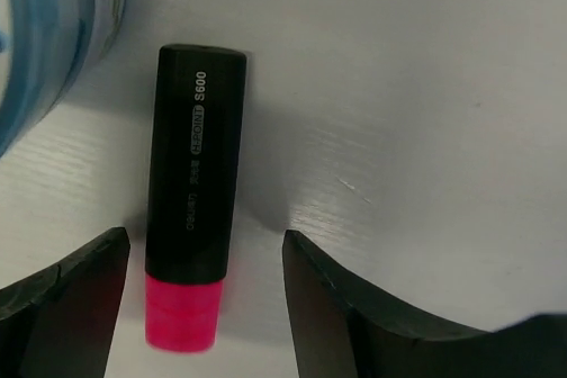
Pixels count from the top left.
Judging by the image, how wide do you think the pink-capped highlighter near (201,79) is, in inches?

1.0 inches

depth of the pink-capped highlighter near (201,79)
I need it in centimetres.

11.7 centimetres

